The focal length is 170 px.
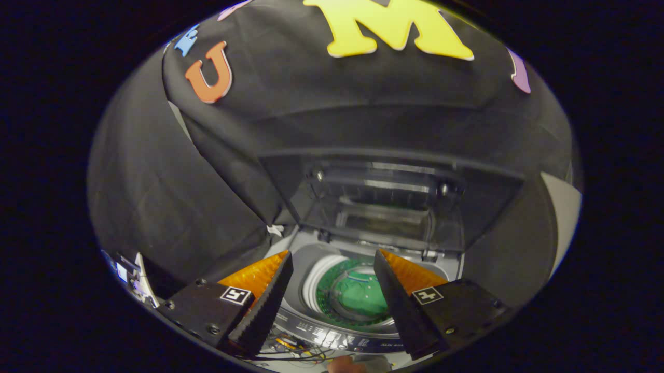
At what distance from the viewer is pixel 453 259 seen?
0.244m

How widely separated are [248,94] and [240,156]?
329 mm

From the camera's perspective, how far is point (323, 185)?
0.673 ft

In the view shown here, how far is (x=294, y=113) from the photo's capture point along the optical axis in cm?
42.1

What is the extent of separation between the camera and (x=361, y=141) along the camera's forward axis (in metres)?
0.450

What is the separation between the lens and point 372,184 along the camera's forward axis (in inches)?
6.81

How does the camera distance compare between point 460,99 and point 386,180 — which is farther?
point 460,99

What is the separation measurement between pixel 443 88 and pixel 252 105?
0.543m

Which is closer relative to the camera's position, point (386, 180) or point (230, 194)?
point (386, 180)

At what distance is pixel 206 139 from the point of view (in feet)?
1.896

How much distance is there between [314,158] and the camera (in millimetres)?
173

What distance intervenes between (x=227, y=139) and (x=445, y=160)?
2.393ft

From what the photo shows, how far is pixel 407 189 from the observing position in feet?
0.543

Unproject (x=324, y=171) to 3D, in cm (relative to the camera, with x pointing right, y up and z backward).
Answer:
(-1.3, 2.2, -18.3)

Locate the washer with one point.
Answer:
(357,295)

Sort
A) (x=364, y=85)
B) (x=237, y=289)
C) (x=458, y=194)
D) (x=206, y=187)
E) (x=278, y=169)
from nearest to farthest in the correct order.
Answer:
(x=237, y=289) < (x=458, y=194) < (x=278, y=169) < (x=364, y=85) < (x=206, y=187)

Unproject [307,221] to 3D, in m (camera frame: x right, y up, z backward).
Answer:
(-0.059, -0.075, -0.327)

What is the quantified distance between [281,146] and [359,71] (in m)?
0.375
